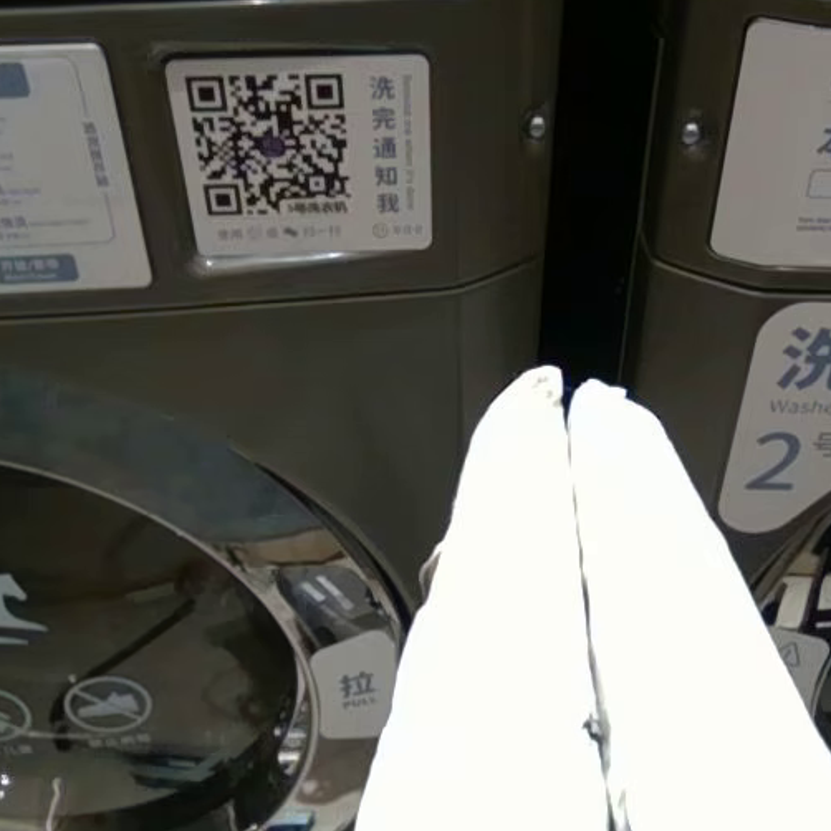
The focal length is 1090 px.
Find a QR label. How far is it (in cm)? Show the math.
Pixel: (300, 124)
Edges: (183, 159), (430, 151)
Apparent size = √((430 - 183)² + (159 - 151)²) = 247 px
Actual size ≈ 10.0 cm
Distance from the camera = focal length · actual size / apparent size = 1090 · 10.0 / 247 = 44.1 cm
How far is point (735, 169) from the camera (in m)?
0.47
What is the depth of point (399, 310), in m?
0.50
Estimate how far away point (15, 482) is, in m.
0.56
